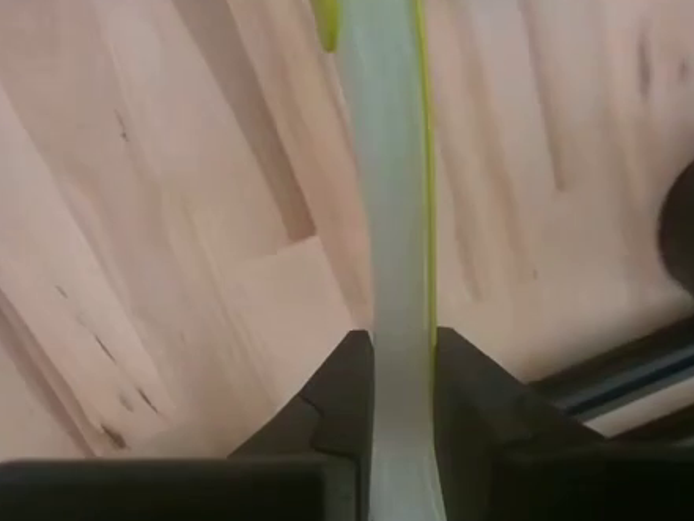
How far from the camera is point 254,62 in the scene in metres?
0.205

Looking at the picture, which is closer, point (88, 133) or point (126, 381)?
point (88, 133)

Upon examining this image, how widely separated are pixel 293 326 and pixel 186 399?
61 mm

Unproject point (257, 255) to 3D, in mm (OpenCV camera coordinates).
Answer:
(-40, -2, 226)

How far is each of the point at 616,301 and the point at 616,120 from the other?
8.9 centimetres

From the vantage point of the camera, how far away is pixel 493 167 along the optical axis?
9.09 inches

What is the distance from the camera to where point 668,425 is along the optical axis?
0.266 metres

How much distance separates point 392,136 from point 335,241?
5.52 inches

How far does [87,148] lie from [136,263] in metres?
0.050

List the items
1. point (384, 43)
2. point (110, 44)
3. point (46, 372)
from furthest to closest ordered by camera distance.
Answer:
point (46, 372), point (110, 44), point (384, 43)

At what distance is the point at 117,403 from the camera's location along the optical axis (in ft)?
0.772

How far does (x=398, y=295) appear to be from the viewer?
9.4cm

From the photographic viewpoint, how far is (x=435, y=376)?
86mm

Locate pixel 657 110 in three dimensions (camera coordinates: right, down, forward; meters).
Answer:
(0.143, -0.069, 0.235)

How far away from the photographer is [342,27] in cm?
8.6

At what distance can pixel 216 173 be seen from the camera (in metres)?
0.215

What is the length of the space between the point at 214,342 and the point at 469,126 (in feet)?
0.491

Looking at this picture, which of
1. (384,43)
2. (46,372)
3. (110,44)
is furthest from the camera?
(46,372)

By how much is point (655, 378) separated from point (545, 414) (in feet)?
0.748

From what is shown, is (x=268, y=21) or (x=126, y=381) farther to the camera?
(x=126, y=381)

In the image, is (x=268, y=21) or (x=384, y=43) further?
(x=268, y=21)

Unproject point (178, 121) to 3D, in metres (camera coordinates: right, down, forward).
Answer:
(-0.068, -0.056, 0.207)

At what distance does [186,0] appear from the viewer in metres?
0.196
